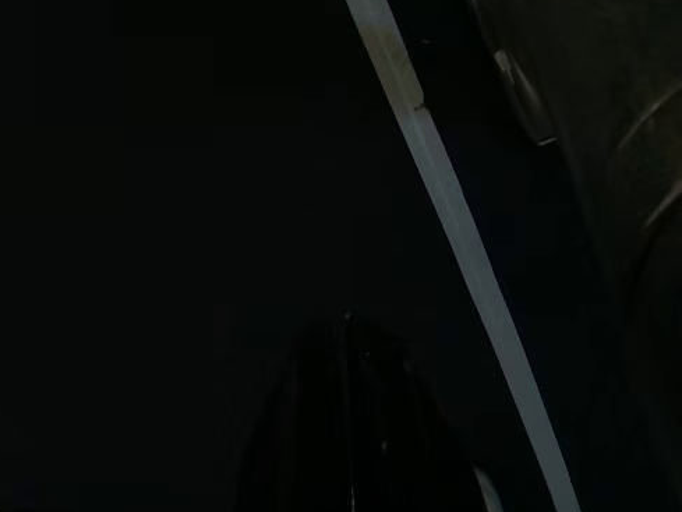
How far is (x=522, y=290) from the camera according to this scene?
24.27 inches

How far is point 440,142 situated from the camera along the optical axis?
546mm

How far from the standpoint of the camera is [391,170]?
1.841 ft

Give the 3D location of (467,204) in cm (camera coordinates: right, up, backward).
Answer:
(12.8, 5.1, -57.6)

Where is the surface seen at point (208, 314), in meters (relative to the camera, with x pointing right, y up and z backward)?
(-0.153, -0.068, -0.625)

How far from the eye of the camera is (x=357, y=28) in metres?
0.504

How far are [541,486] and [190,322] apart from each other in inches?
20.84

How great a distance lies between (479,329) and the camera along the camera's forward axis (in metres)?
0.644

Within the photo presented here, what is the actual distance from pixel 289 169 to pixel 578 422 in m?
0.478

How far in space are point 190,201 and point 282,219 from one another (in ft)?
0.319

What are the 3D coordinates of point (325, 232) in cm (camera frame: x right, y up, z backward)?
(-1.7, 2.4, -58.7)

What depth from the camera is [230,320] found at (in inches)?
24.82

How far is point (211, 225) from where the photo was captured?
581mm

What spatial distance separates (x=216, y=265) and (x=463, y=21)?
1.114 ft

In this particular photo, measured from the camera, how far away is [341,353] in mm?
88

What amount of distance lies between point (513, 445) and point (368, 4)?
559 millimetres

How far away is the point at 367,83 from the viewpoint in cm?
52.5

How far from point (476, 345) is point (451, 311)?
0.056m
